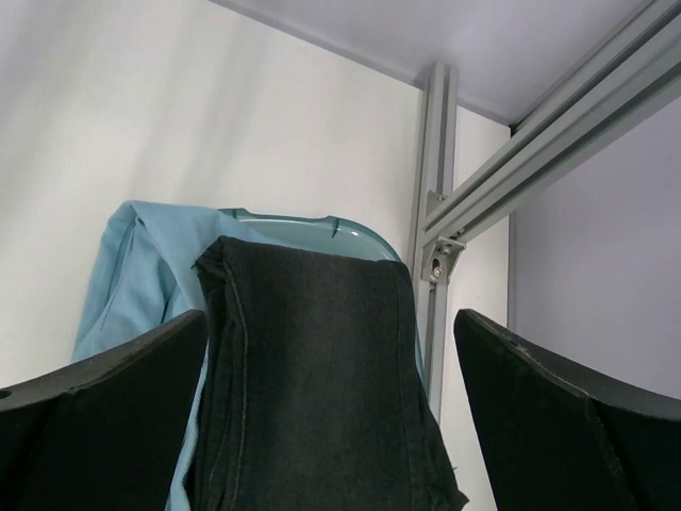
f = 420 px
<question>At what distance from the camera does the point at [238, 257] appear? Round it.</question>
<answer>27 centimeters</answer>
<question>What's the range from the camera to the point at [395, 37]? Round it.</question>
<answer>61 centimeters</answer>
<question>From the camera's point of view, is the point at [550, 484] or the point at [40, 251] farther away?</question>
<answer>The point at [40, 251]</answer>
<question>Camera-to-point at [277, 235] range? Round it.</question>
<answer>40 centimeters</answer>
<question>Tell me the distance from the viewpoint to the point at [481, 302]. Round it.</question>
<answer>55 centimeters</answer>
<question>Not the pixel distance, the real one: how far is the point at [277, 235] from the point at [395, 37]? Round it.</question>
<answer>40 centimeters</answer>
<question>In this picture, how far from the camera is the point at [149, 101]? Round it.</question>
<answer>49 centimeters</answer>
